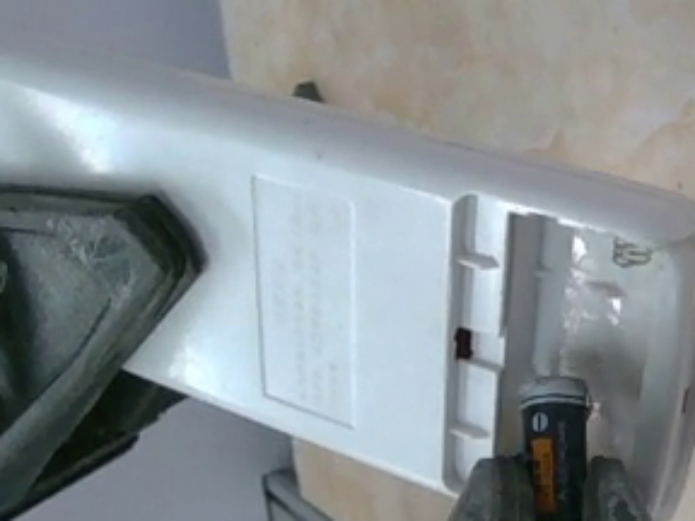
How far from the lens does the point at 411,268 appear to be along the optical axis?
0.485 ft

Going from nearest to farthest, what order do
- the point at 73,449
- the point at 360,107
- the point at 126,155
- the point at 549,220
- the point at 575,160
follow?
the point at 549,220 → the point at 126,155 → the point at 73,449 → the point at 575,160 → the point at 360,107

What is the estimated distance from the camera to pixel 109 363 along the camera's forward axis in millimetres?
183

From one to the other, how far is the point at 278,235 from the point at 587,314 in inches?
1.92

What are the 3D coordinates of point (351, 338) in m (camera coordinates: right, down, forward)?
(0.001, 0.012, 0.159)

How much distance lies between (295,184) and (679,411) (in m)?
0.063

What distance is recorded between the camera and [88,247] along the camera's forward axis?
0.173m

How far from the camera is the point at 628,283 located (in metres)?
0.132

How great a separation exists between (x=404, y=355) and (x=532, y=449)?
28mm

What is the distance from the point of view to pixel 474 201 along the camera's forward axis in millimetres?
140

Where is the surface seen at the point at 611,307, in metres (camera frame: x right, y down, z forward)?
(0.035, 0.006, 0.134)

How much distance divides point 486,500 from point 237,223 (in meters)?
0.065

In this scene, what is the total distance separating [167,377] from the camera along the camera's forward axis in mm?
187

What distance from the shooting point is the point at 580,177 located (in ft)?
0.449

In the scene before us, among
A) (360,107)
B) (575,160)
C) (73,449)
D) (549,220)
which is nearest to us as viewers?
(549,220)

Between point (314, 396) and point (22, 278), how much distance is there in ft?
0.173

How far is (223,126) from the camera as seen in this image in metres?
0.162

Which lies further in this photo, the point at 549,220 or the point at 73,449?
the point at 73,449

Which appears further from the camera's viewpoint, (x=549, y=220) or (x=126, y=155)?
(x=126, y=155)

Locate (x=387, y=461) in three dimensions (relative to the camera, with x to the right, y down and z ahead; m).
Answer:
(0.006, 0.031, 0.162)

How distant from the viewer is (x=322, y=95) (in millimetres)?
562

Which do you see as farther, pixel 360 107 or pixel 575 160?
pixel 360 107

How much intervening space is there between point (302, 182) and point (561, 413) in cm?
5.0
